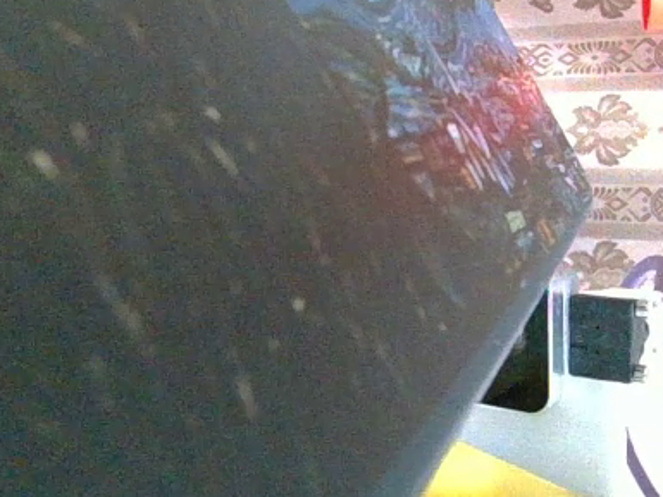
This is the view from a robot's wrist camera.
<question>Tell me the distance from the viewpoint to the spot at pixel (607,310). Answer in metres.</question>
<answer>0.186 metres</answer>
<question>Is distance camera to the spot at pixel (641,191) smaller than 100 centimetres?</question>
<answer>yes</answer>
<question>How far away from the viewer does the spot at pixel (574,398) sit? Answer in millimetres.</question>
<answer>189 millimetres</answer>
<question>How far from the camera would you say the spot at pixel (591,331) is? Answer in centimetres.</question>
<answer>18.7 centimetres</answer>
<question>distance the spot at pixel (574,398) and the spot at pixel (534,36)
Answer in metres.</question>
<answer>0.551 metres</answer>
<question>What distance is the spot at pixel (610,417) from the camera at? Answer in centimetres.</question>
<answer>18.8 centimetres</answer>
